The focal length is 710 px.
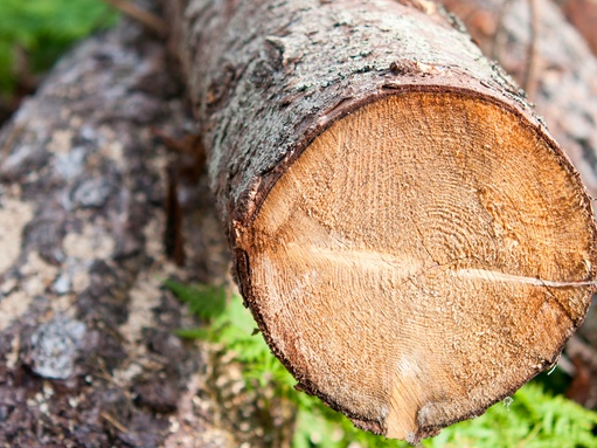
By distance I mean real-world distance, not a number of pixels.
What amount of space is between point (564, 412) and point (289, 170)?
1278mm

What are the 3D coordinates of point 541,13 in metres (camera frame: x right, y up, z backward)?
(1.12, 0.98, -3.36)

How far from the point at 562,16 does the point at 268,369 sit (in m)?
2.53

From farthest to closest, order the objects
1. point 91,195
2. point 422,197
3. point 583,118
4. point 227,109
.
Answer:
point 583,118, point 91,195, point 227,109, point 422,197

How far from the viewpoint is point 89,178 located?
2.40 m

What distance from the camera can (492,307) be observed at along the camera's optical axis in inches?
60.1

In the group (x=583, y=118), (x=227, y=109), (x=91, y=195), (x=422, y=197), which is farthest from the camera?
(x=583, y=118)

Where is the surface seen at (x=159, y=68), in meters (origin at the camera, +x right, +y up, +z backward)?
(-0.59, 0.66, -2.98)

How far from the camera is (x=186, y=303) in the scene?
2123 mm

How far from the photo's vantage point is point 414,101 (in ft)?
4.53

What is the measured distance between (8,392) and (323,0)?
129cm

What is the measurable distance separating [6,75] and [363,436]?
2503mm

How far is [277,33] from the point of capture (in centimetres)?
177

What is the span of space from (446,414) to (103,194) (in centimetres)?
135

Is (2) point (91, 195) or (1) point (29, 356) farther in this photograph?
(2) point (91, 195)

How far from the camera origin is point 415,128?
1.40 meters

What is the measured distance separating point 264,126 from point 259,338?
0.68 m

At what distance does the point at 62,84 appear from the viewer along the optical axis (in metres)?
2.91

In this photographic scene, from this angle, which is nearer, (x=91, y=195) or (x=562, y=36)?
(x=91, y=195)

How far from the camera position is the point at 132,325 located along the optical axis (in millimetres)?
2012

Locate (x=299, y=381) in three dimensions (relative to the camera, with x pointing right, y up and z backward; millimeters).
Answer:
(2, -332, -1490)

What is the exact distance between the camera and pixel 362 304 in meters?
1.49

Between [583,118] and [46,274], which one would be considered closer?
[46,274]
